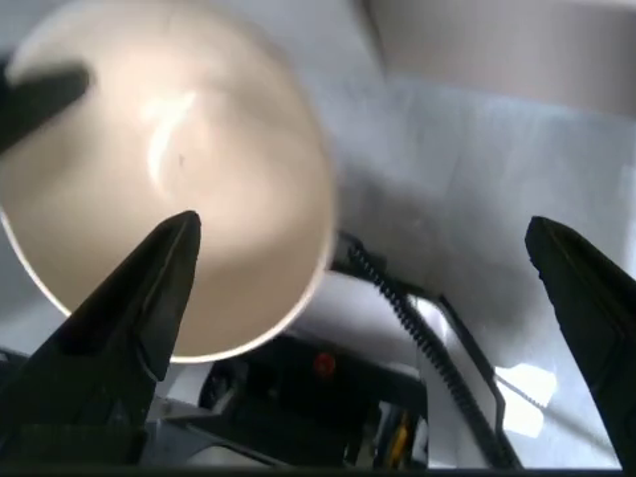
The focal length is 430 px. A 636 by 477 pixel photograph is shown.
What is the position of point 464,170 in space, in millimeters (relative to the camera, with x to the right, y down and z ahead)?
(246, -115, 720)

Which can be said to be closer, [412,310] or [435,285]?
[412,310]

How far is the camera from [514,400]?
0.74 metres

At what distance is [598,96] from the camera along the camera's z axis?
0.55m

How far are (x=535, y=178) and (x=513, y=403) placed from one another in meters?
0.39

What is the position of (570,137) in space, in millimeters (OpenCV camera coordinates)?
(401, -161, 670)

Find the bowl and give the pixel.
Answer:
(164,186)

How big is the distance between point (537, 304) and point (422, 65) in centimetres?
42.9

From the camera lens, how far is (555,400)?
71.9cm

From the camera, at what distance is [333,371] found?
0.58 metres

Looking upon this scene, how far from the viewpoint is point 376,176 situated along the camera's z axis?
76.4 centimetres

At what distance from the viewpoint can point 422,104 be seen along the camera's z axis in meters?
0.73

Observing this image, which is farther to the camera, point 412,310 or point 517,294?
point 517,294

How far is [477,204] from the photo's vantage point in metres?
0.72

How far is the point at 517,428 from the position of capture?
743 mm

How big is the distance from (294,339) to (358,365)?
0.304 ft

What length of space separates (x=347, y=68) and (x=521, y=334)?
0.52 m
